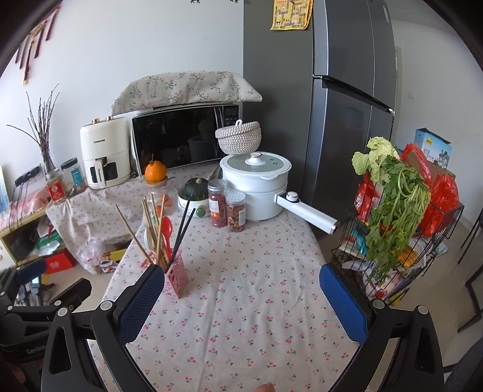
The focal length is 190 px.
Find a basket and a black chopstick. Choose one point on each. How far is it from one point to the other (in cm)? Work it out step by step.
Basket: pixel (240, 138), depth ≈ 59.1 cm
Black chopstick: pixel (178, 242), depth ≈ 34.2 cm
Offset in the image plane ≈ 32.9 cm
Depth offset = 59.1 - 34.2 = 24.9 cm
Total distance = √(offset in the image plane² + depth offset²) = √(32.9² + 24.9²) = 41.3 cm
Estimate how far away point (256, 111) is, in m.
0.890
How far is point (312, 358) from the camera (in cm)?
25.3
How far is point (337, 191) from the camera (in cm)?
82.9
